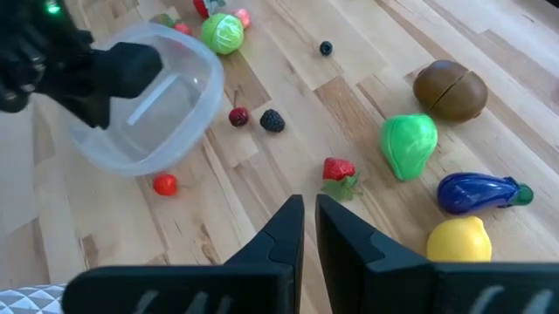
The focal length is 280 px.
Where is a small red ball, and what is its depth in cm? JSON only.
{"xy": [164, 184], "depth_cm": 30.2}
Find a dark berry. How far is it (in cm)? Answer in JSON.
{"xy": [272, 120], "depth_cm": 30.4}
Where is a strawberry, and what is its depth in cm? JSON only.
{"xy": [340, 170], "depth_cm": 26.3}
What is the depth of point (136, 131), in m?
0.348
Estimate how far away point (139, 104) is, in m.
0.358
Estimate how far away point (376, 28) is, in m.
0.341
